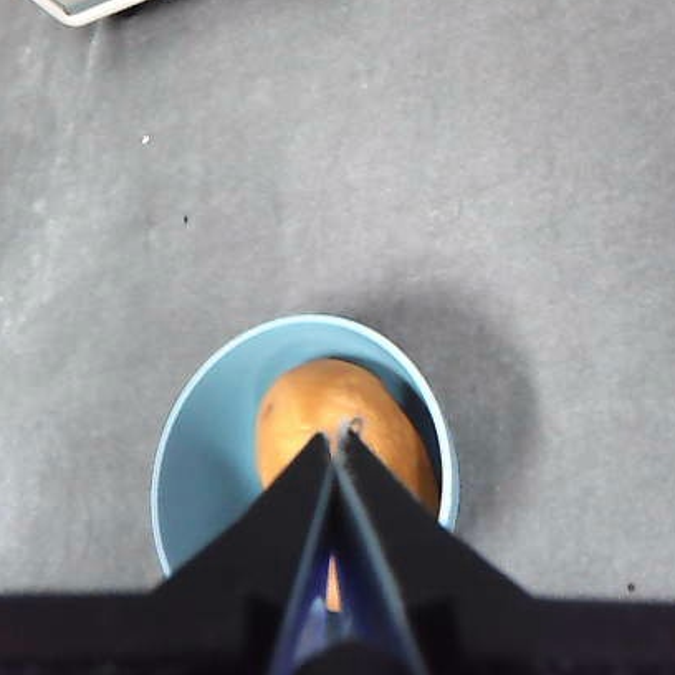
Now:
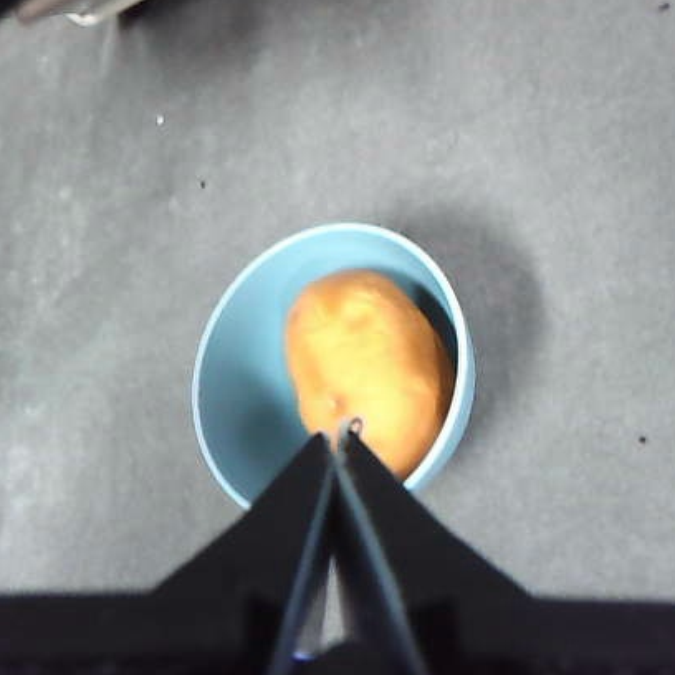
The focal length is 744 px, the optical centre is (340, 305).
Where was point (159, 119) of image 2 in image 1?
[145, 138]
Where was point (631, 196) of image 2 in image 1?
[643, 308]
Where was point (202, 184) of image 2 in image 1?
[185, 219]
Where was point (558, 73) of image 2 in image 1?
[576, 154]
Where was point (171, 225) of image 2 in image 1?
[148, 260]
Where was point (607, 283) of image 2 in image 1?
[609, 403]
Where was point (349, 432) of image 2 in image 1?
on the gripper
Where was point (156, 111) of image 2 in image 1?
[142, 128]
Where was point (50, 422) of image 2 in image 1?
[7, 459]
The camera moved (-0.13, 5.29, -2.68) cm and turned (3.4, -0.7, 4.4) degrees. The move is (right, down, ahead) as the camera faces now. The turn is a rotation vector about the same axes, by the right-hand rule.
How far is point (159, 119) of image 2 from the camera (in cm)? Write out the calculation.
Same point in image 1: (145, 138)
Lens distortion: small
With the camera's turn undone = (145, 138) rotated by (-3.4, 0.7, -4.4) degrees = (146, 199)
Disparity in y = 199 - 119 = 80 px
Pixels from centre = 199 - 305 = -106 px
Depth = (focal length * move down - pixels from centre * move ahead) / disparity = (744 * 5.29 - (-106) * (-2.68)) / 80 = (3935.76 - 284.08) / 80 = 3651.68 / 80 = 45.6 cm
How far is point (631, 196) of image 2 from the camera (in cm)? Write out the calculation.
Same point in image 1: (643, 308)
Lens distortion: small
With the camera's turn undone = (643, 308) rotated by (-3.4, 0.7, -4.4) degrees = (655, 329)
Disparity in y = 329 - 196 = 133 px
Pixels from centre = 329 - 305 = 24 px
Depth = (focal length * move down - pixels from centre * move ahead) / disparity = (744 * 5.29 - 24 * (-2.68)) / 133 = (3935.76 - (-64.32)) / 133 = 4000.08 / 133 = 30.1 cm
